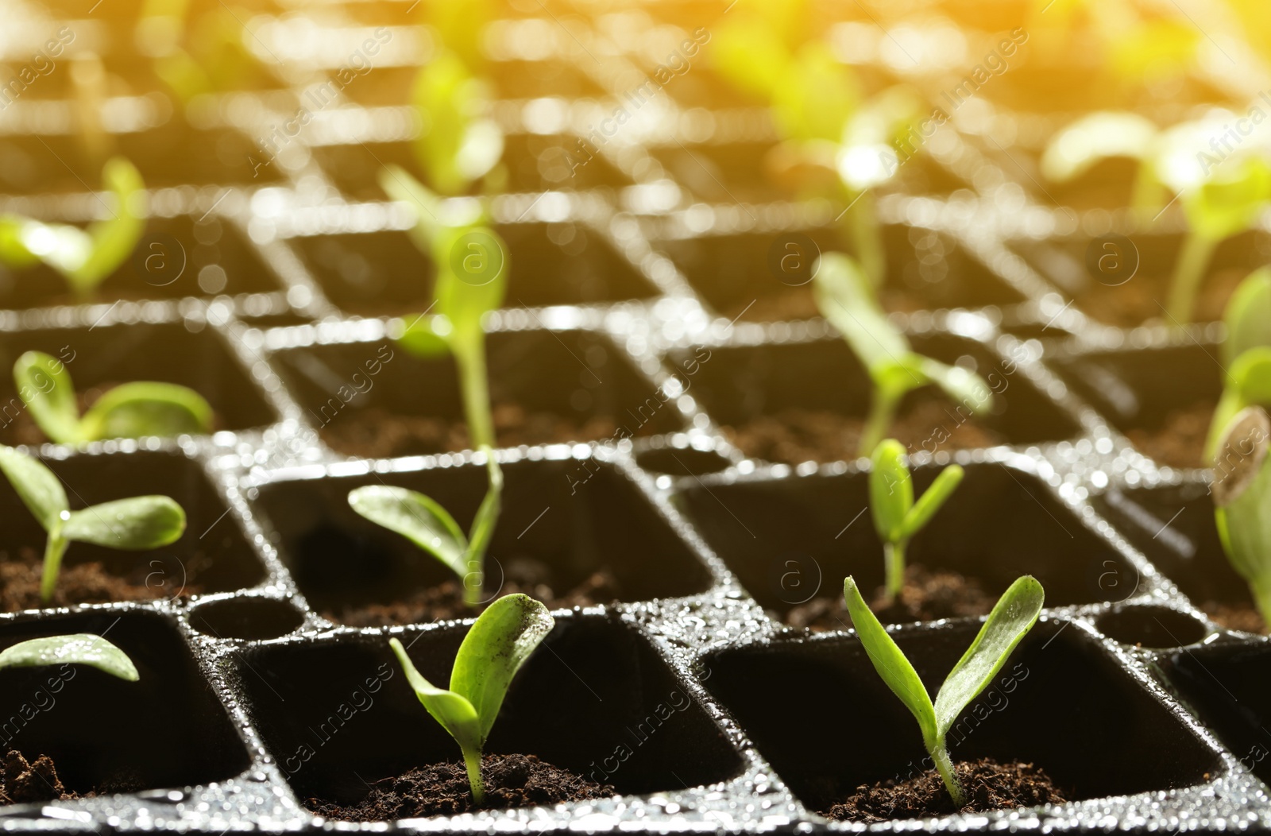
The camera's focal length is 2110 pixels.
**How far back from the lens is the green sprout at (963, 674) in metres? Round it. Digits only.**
0.19

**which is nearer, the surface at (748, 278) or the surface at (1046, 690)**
surface at (1046, 690)

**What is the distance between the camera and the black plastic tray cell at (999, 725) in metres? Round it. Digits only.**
0.20

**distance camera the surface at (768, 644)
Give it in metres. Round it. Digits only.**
0.20

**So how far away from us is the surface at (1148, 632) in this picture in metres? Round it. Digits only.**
0.21

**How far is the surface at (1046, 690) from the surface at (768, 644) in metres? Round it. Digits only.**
0.03

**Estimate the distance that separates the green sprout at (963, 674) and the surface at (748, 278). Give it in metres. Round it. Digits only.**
0.12

